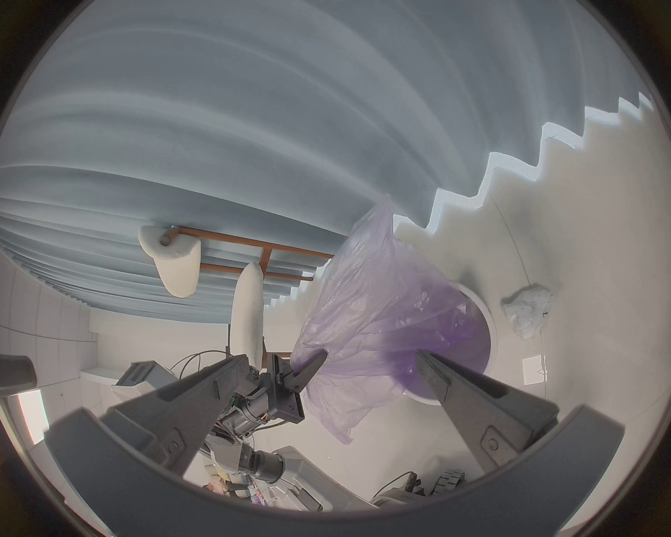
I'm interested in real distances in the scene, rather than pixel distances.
As the crow flies, the spot at x=459, y=270 to the spot at x=300, y=274 is 79.8 centimetres.
The spot at x=300, y=274 lies at roughly 103.3 centimetres from the camera.
The spot at x=372, y=156 and the spot at x=284, y=228 sit about 36.9 centimetres from each other.
From the viewpoint of this photo, the spot at x=459, y=270 is 45.4 centimetres away.
The depth of the spot at x=195, y=198 is 42.0 centimetres.
Looking through the camera, the spot at x=304, y=369 is about 23.0 centimetres away.
The real-world distance between the spot at x=304, y=369 and the spot at x=183, y=203 is approximately 53.5 centimetres.
The camera sees the spot at x=284, y=228 at a depth of 59.8 centimetres.
